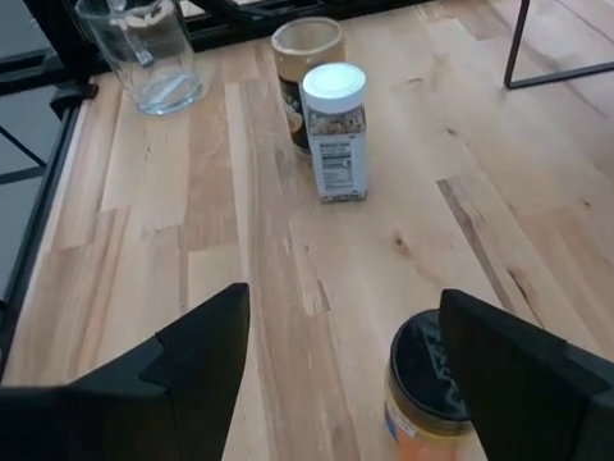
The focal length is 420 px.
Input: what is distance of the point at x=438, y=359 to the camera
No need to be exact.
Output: It's 16cm away.
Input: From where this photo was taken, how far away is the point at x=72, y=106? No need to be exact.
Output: Approximately 53cm.
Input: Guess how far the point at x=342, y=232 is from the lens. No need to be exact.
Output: 34cm or so.
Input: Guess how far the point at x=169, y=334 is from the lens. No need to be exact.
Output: The depth is 7cm.
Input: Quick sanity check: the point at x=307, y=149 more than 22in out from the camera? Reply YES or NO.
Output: NO
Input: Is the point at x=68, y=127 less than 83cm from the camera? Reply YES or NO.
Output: YES
